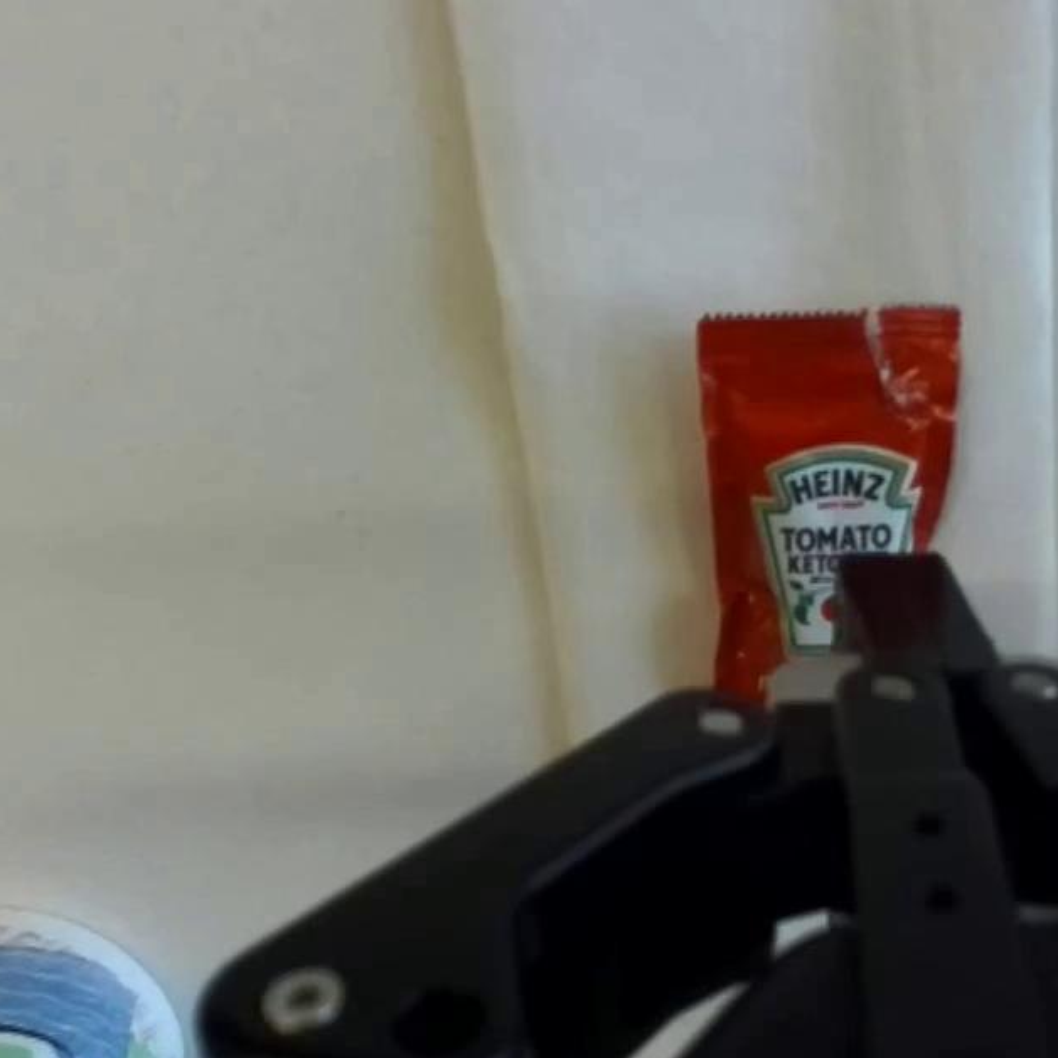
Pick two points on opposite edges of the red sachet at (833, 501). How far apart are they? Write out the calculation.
Real span ≈ 3.6 cm
Edges: (709, 508), (945, 496)
Span in pixels = √((945 - 709)² + (508 - 496)²) = 236 px
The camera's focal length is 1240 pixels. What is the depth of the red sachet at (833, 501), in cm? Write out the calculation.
Distance from the camera = focal length · real span / span in pixels = 1240 · 3.6 / 236 = 18.9 cm
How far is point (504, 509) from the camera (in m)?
0.197
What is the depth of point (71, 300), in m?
0.187
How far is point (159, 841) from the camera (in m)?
0.219
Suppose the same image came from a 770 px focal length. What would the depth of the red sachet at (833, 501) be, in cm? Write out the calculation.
Distance from the camera = focal length · real span / span in pixels = 770 · 3.6 / 236 = 11.7 cm
